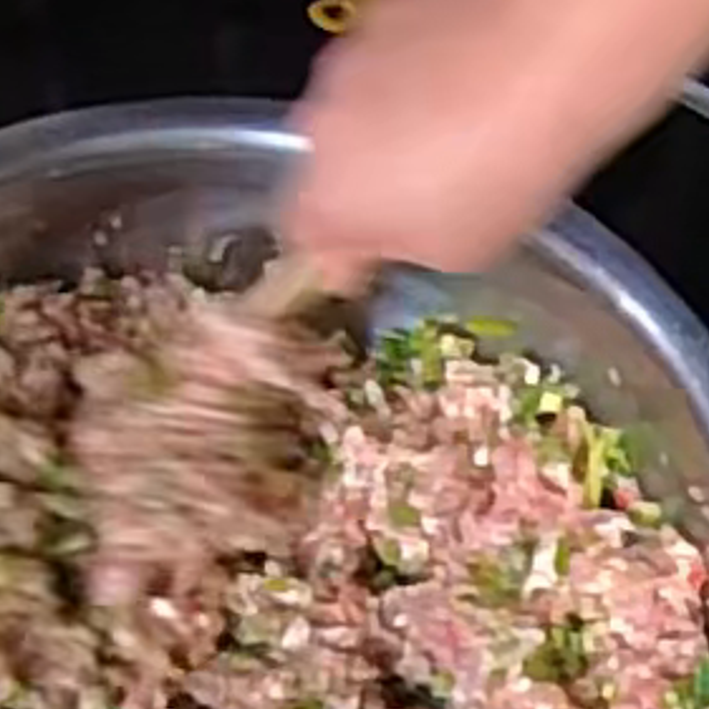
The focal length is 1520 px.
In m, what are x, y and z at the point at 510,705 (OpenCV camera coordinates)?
(0.051, 0.113, 0.496)

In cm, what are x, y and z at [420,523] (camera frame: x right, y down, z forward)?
(2.3, 5.8, 52.7)

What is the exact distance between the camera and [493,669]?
19.69 inches

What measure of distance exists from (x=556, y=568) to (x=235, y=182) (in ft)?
0.58

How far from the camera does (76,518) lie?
502mm

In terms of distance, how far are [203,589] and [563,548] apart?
0.12 metres

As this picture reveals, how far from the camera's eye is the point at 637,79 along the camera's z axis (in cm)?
41.0

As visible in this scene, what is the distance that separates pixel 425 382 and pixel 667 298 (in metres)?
0.10

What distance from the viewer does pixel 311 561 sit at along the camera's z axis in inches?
20.71

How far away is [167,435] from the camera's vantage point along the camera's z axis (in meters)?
0.50

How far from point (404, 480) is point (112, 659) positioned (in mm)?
115

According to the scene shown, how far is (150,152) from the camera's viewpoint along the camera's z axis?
532 millimetres

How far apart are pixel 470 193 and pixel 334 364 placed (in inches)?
5.42

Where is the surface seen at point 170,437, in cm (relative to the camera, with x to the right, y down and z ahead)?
(-6.0, 2.7, 50.4)

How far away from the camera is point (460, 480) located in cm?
52.8

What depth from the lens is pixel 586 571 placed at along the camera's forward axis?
49.3 centimetres

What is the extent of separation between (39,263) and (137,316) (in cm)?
4.1

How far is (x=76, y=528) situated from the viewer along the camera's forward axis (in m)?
0.51
